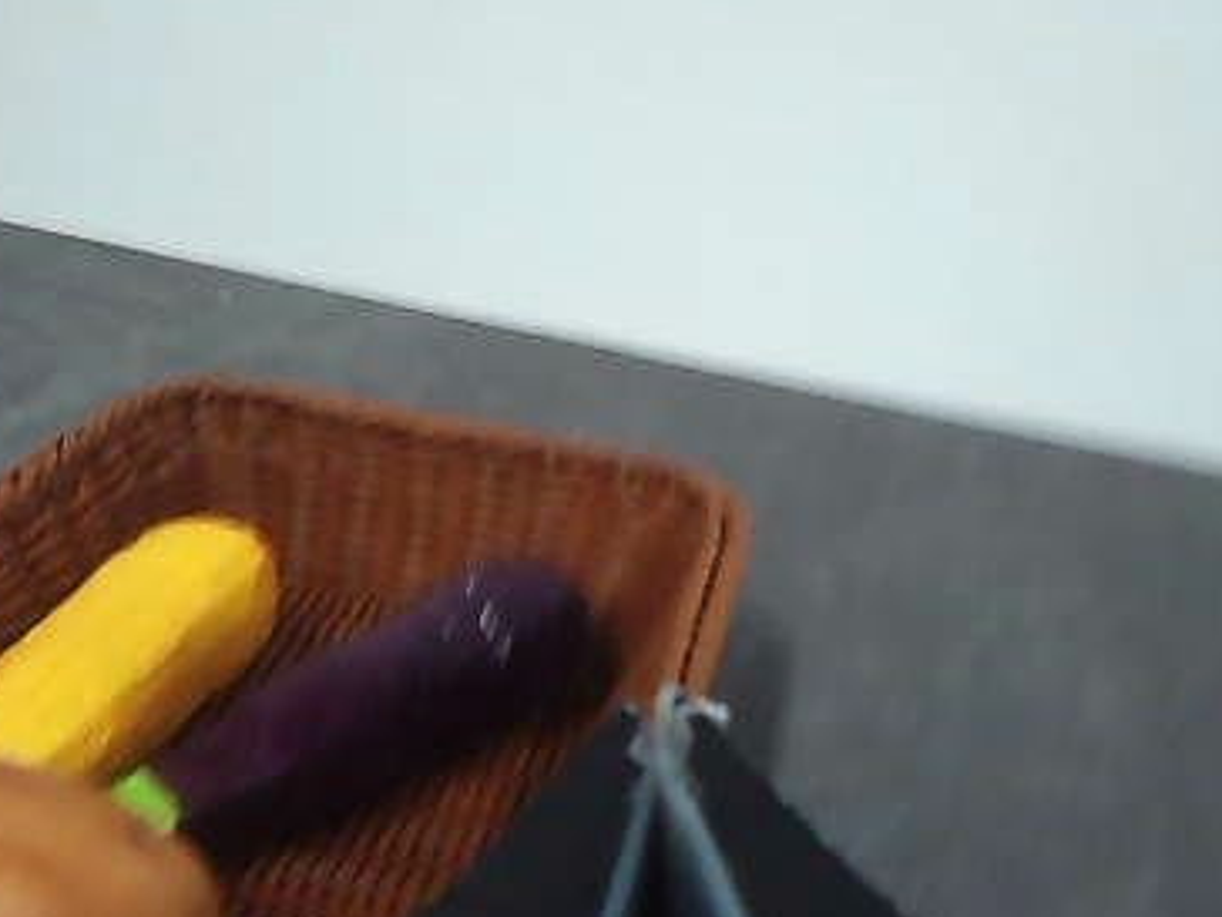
Judging by the image, how wide do you think the purple eggplant at [495, 653] is? No need to be exact.
0.04 m, roughly.
Is the basket at [374, 502] nearer the camera than the yellow corn cob at [172, 613], or is it the reverse?
The yellow corn cob, it seems.
how far apart the basket at [374, 502] and the yellow corn cob at [172, 613]
No need to be exact.
About 0.11 m, straight-line.
